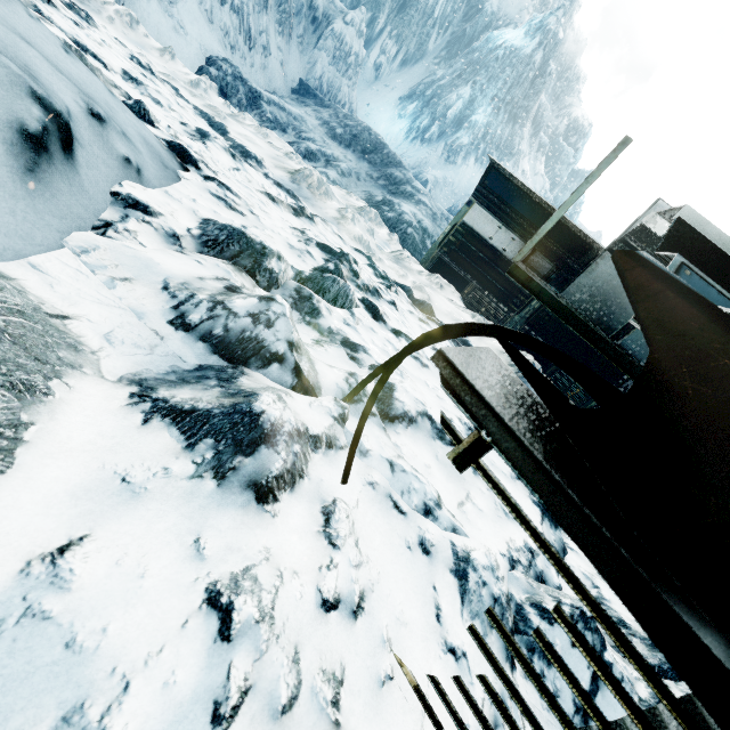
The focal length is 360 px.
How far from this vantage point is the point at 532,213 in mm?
9891

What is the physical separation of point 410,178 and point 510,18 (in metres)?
32.3

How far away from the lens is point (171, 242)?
216cm

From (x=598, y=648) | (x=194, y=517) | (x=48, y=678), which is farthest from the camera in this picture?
(x=598, y=648)

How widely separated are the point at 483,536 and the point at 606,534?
1242 mm

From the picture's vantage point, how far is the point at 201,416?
43.9 inches

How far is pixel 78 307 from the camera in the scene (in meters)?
1.32

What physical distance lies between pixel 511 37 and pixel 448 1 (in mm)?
7769

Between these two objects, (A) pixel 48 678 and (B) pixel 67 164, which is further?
(B) pixel 67 164

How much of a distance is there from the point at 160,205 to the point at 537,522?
312 cm

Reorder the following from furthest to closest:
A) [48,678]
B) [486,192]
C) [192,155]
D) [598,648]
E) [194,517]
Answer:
[486,192], [192,155], [598,648], [194,517], [48,678]

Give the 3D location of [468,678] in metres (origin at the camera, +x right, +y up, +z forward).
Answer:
(0.32, -0.98, 1.14)

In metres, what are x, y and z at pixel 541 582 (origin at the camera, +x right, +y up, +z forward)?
(0.87, -1.07, 1.79)

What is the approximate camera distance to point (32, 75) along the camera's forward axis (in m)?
1.67

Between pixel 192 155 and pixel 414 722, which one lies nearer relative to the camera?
pixel 414 722

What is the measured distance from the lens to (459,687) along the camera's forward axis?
0.87 meters

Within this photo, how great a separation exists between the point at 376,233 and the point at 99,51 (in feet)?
30.3

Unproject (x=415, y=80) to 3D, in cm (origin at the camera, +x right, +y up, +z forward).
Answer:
(478, 2683, 3441)

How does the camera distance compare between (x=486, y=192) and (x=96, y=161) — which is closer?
(x=96, y=161)

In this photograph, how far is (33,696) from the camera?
57cm

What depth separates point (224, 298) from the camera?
5.58 ft

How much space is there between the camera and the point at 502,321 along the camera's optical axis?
37.9 ft

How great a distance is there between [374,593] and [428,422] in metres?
1.34
